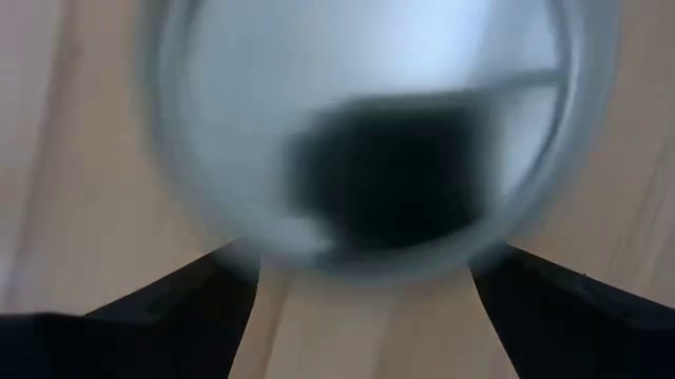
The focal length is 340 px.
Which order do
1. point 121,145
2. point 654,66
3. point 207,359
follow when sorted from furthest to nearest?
point 121,145, point 654,66, point 207,359

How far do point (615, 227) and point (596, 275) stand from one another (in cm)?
2.1

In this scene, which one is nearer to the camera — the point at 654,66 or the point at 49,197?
the point at 654,66

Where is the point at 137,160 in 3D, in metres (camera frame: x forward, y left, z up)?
(0.165, 0.099, 0.016)

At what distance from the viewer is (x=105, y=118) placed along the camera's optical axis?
166mm

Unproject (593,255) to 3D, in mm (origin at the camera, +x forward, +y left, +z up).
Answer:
(142, -106, -26)

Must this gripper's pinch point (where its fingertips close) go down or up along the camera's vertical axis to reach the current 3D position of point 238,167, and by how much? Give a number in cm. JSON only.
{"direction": "up", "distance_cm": 3.0}

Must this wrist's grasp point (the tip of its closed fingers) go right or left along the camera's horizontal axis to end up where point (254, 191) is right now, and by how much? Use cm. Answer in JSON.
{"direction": "left", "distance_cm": 4.8}

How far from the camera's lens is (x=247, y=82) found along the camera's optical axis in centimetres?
14.8

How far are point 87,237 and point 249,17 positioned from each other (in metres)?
0.135

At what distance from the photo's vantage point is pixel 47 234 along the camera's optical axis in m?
0.174

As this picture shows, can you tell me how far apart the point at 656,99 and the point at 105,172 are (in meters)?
0.246

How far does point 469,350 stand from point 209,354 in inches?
4.78

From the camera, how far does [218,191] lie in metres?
0.158

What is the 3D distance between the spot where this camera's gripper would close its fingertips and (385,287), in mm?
51

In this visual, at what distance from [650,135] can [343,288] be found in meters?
0.142

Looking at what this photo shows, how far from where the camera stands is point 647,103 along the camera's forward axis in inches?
5.33

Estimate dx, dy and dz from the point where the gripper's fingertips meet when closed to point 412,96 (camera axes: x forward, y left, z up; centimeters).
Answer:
(2.4, -1.8, 5.7)

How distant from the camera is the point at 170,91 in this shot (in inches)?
6.26

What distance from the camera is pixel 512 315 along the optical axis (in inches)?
3.34

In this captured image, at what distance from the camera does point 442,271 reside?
15.0cm

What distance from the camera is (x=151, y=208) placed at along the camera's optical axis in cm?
16.6

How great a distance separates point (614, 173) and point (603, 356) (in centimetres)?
10.9

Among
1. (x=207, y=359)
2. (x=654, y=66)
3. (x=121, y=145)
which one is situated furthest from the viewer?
(x=121, y=145)

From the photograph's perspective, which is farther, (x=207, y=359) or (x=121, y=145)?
(x=121, y=145)

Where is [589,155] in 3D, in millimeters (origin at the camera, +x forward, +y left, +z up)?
(140, -103, 16)

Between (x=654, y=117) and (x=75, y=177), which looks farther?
(x=75, y=177)
